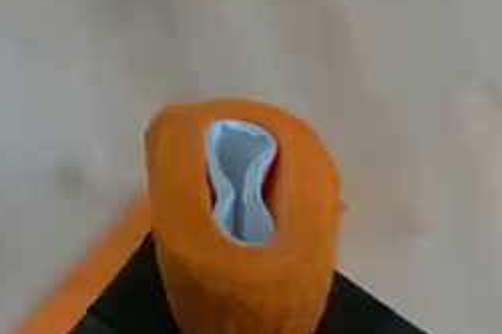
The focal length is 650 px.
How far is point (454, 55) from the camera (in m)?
0.288
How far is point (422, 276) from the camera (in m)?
0.289
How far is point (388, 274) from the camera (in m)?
0.290
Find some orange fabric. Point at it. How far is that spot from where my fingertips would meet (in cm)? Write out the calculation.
Where the fingertips would meet: pixel (221, 256), depth ≈ 10.9 cm
Orange fabric: pixel (245, 290), depth ≈ 7.0 cm
Ahead = object depth - fingertip depth = 7.0 - 10.9 = -3.9 cm
Right of the fingertips ≈ -0.1 cm
Down from the fingertips ≈ -0.3 cm
Total distance = √(ahead² + right² + down²) = √((-3.9)² + (-0.1)² + (-0.3)²) = 3.9 cm
